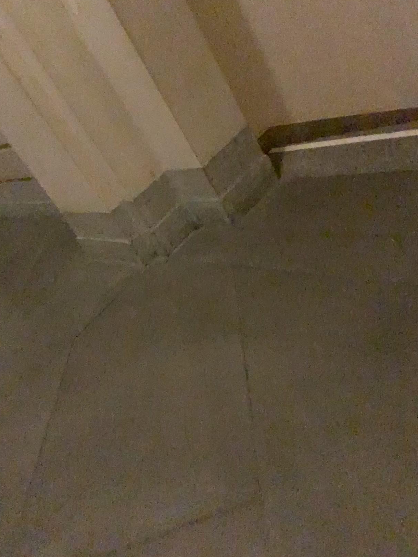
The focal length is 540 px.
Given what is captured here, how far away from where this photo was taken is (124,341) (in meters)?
2.30

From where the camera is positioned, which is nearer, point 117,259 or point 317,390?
point 317,390

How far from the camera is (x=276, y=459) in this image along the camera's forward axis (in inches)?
57.3

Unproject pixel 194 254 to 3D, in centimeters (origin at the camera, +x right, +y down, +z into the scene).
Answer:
(-7, -12, 261)

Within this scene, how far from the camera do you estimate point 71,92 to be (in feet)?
7.78

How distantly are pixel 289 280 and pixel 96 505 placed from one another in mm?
1020

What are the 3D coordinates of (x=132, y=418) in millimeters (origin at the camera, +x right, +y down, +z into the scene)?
(-261, 479, 1878)

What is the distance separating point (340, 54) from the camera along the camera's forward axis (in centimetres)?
356

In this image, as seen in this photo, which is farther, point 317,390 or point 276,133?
point 276,133

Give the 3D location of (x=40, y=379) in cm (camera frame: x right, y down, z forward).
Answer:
(-74, 45, 241)

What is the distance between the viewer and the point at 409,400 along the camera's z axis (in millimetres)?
1392

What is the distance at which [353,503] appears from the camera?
125 centimetres

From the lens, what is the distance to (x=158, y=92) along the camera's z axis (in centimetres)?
234

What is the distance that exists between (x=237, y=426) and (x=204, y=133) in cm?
140

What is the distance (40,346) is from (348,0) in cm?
293

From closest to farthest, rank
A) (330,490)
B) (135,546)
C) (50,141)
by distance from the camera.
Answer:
1. (330,490)
2. (135,546)
3. (50,141)

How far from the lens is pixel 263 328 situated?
6.26 ft

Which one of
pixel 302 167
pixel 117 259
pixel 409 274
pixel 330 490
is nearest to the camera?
pixel 330 490

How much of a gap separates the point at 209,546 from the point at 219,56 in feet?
7.97

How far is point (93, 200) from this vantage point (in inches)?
105

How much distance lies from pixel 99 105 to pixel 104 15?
1.31ft

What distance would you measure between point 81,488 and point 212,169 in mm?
1488

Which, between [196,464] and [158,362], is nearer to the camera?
[196,464]
